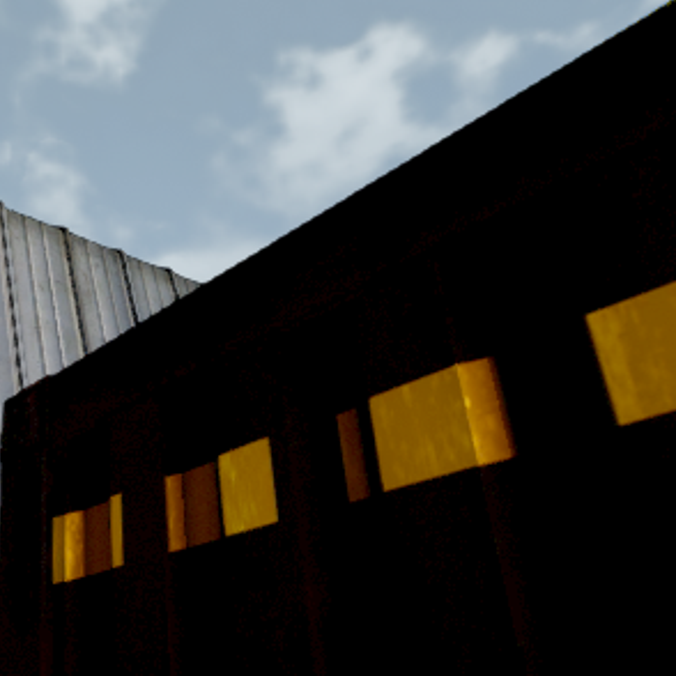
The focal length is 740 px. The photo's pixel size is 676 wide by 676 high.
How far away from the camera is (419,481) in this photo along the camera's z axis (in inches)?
44.7

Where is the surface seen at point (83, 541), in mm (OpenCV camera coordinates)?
(-609, 487, 1677)

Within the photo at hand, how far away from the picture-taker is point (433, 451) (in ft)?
3.72

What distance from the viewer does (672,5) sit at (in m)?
1.08

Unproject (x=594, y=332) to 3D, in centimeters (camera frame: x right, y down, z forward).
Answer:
(34, 0, 103)

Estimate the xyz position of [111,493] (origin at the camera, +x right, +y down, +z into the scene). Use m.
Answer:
(-0.52, 0.35, 1.61)

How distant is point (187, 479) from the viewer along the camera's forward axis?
1503 millimetres

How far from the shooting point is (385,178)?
1331 mm

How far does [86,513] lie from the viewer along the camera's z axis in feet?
5.57

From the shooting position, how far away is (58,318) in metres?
13.7

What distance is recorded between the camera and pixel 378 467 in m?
1.19

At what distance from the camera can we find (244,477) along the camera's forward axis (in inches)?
53.8
